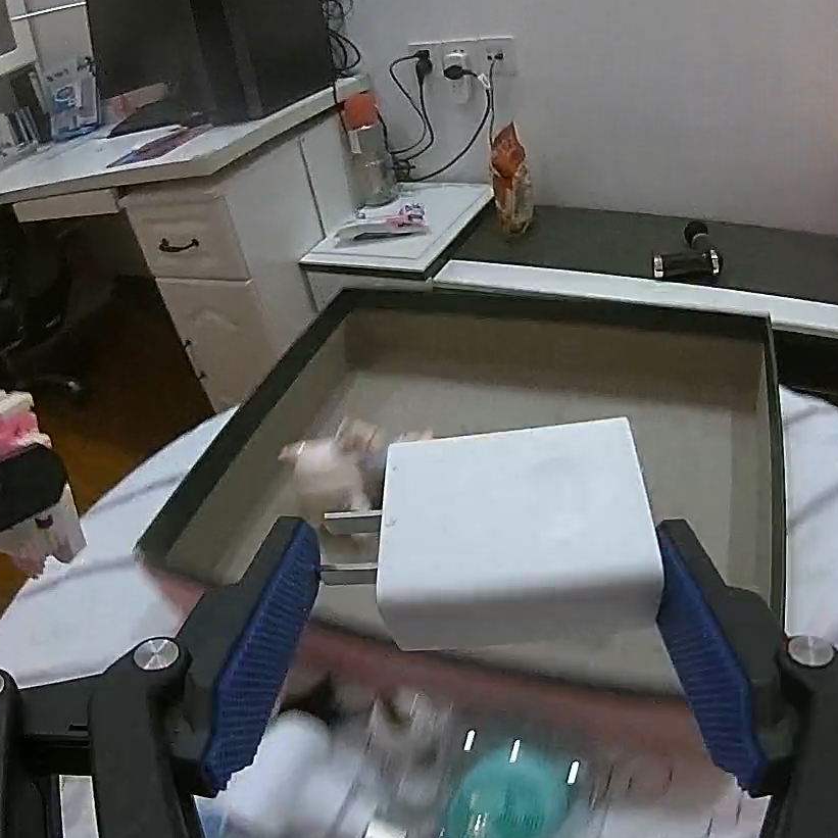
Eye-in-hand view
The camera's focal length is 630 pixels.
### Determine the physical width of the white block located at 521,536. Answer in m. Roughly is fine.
Best guess: 0.05 m.

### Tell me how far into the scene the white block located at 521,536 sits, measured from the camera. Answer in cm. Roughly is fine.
The white block located at 521,536 sits about 10 cm away.

